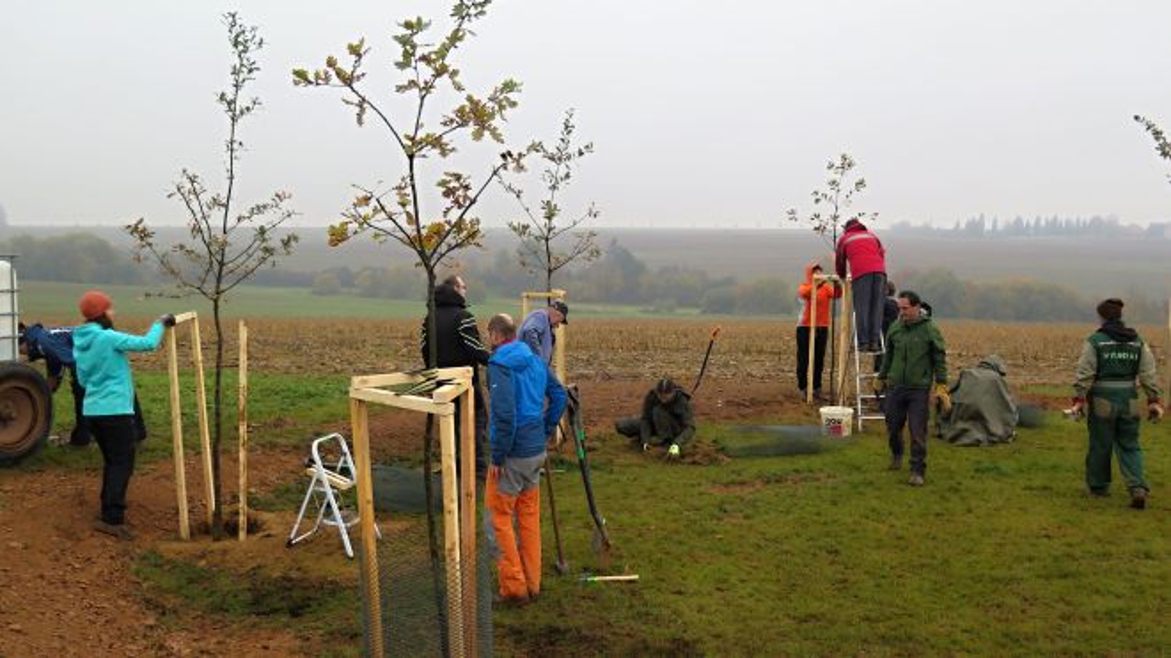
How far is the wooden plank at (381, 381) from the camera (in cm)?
526.6
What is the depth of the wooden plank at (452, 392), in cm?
488.1
